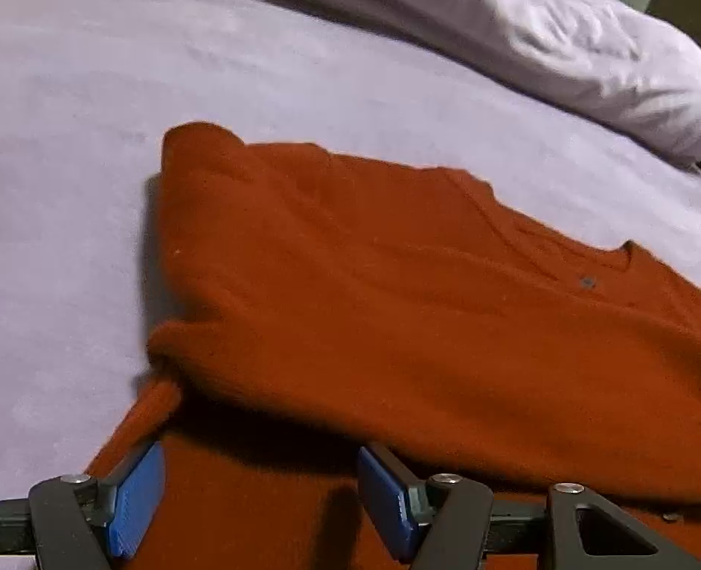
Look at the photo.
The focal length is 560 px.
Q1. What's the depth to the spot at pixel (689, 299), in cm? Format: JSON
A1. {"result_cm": 38.0}

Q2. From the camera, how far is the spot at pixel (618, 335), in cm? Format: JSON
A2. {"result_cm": 25.1}

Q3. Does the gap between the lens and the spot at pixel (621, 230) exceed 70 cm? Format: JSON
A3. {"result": false}

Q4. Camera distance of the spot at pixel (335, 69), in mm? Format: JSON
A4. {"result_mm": 507}

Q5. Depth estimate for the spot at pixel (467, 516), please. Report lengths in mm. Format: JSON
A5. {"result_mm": 91}

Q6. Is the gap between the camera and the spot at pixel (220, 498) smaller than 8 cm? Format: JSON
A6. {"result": false}

